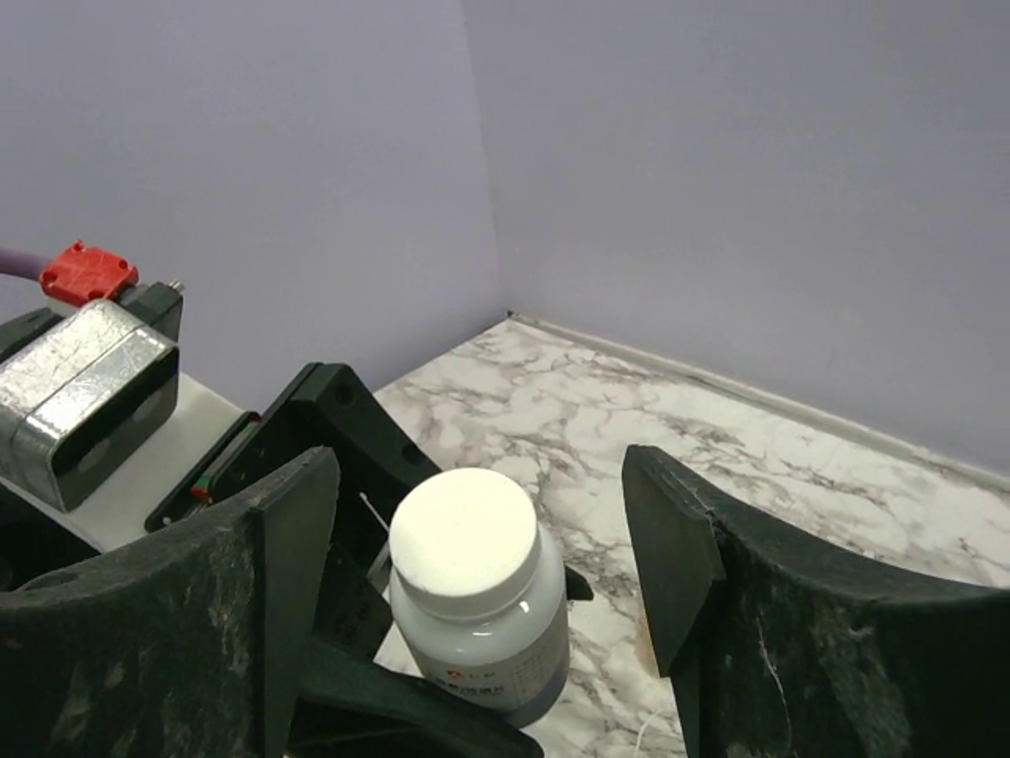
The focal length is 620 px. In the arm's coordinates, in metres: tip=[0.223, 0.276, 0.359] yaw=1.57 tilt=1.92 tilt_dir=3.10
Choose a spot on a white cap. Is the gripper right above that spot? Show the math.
White cap: pixel (464, 540)
Spot straight below the gripper: (489, 520)
Gap right in the image ~ -0.006 m
Gap up in the image ~ -0.005 m
Image right, in the arm's axes = (cos(yaw), sin(yaw)) = (cos(1.57), sin(1.57)) = (0.001, 1.000)
Image up, in the arm's axes = (-sin(yaw), cos(yaw)) = (-1.000, 0.001)
Move = gap right * image right + gap up * image up = -0.006 * (0.001, 1.000) + (-0.005) * (-1.000, 0.001) = (0.005, -0.006) m
New position = tip + move = (0.223, 0.276) + (0.005, -0.006) = (0.228, 0.270) m
Distance to move = sqrt(0.005**2 + (-0.006)**2) = 0.008 m
Lined up (within 0.02 m)? 0.008 < 0.02, so yes
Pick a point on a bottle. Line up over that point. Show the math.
Bottle: pixel (478, 604)
Spot straight below the gripper: (489, 520)
Gap right in the image ~ -0.003 m
Gap up in the image ~ -0.017 m
Image right, in the arm's axes = (cos(yaw), sin(yaw)) = (cos(1.57), sin(1.57)) = (0.001, 1.000)
Image up, in the arm's axes = (-sin(yaw), cos(yaw)) = (-1.000, 0.001)
Move = gap right * image right + gap up * image up = -0.003 * (0.001, 1.000) + (-0.017) * (-1.000, 0.001) = (0.017, -0.003) m
New position = tip + move = (0.223, 0.276) + (0.017, -0.003) = (0.240, 0.273) m
Distance to move = sqrt(0.017**2 + (-0.003)**2) = 0.017 m
Lined up to begin with (within 0.02 m)? 0.017 < 0.02, so yes
